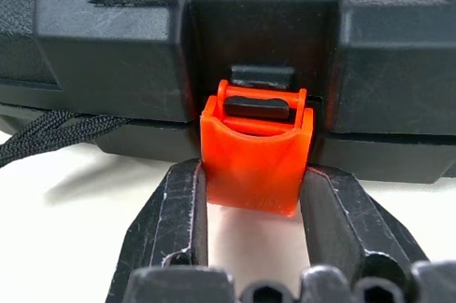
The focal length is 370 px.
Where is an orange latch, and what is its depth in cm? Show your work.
Pixel: (254, 158)
Edges: (201, 142), (308, 153)
Span in pixels = √((308 - 201)² + (153 - 142)²) = 108 px
Actual span ≈ 2.7 cm
Depth = focal length × actual span / span in pixels = 370 × 2.7 / 108 = 9.3 cm
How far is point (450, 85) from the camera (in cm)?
7.9
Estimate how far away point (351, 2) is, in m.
0.076
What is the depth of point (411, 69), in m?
0.077
